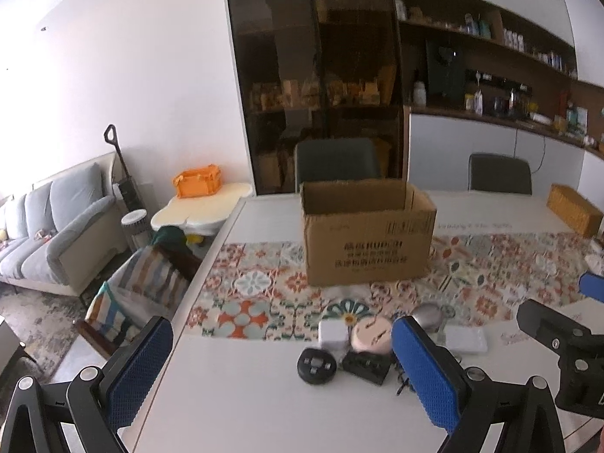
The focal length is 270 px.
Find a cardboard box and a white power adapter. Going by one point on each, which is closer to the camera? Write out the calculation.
Cardboard box: at (370, 230), depth ≈ 41.5 cm
White power adapter: at (334, 331), depth ≈ 36.8 cm
Compare the depths: 36.8 < 41.5
Answer: white power adapter
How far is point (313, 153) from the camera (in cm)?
110.5
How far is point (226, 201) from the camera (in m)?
1.560
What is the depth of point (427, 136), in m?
1.096
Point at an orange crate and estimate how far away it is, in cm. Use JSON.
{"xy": [202, 181], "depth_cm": 161.9}
